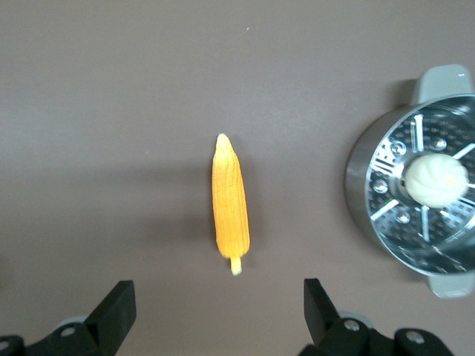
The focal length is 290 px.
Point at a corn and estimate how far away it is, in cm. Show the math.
Location: (230, 209)
Edge pixels: (222, 133), (236, 274)
Size in pixels = √((236 - 222)² + (274 - 133)²) = 142 px
Physical size ≈ 21.3 cm
Depth = focal length · physical size / size in pixels = 290 · 21.3 / 142 = 43.5 cm
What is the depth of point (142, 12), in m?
0.410
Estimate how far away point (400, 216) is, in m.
0.444
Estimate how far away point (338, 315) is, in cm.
11.4
